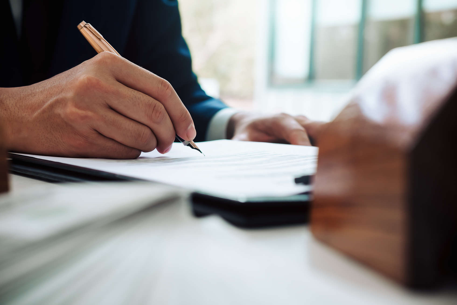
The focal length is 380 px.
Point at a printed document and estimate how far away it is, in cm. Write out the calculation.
Position in the image: (218, 167)
Opposite edges: (30, 156), (314, 169)
Size in pixels = √((314 − 30)² + (169 − 156)²) = 284 px
Actual size ≈ 20.2 cm
Distance = focal length × actual size / size in pixels = 380 × 20.2 / 284 = 27.0 cm
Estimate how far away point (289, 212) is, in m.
0.19
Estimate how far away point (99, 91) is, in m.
0.33
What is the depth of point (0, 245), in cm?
14.3
